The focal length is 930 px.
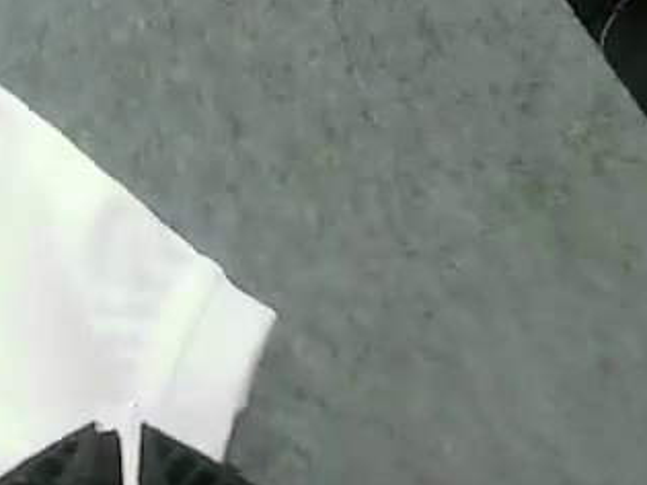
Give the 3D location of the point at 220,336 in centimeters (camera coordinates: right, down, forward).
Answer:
(-3.0, 2.7, 27.1)

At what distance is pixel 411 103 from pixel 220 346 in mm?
118

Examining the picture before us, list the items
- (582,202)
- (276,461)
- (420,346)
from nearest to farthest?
(276,461) < (420,346) < (582,202)

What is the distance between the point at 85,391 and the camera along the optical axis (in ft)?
0.80

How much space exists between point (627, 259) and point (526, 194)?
50 mm

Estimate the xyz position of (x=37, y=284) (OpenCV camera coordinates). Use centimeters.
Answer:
(-7.7, 1.1, 24.5)

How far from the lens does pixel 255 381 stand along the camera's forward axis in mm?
273

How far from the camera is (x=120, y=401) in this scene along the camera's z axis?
0.25m

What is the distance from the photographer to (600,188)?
0.38 meters

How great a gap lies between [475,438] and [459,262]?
0.06m

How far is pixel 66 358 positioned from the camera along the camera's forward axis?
0.24 metres

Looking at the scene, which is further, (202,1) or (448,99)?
(448,99)

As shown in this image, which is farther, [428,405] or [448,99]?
[448,99]

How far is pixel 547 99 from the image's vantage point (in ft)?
1.22

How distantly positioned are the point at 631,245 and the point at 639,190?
0.02 metres

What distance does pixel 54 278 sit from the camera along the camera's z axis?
0.25 m

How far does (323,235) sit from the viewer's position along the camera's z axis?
0.987 feet

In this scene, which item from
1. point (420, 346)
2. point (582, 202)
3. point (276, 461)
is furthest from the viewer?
point (582, 202)

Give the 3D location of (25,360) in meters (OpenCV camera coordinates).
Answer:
(-0.078, 0.031, 0.237)

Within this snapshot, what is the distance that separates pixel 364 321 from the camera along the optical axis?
0.30 metres

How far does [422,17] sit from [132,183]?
13.5 cm

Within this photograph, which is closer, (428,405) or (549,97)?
(428,405)

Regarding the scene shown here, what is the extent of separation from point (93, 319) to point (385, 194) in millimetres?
114
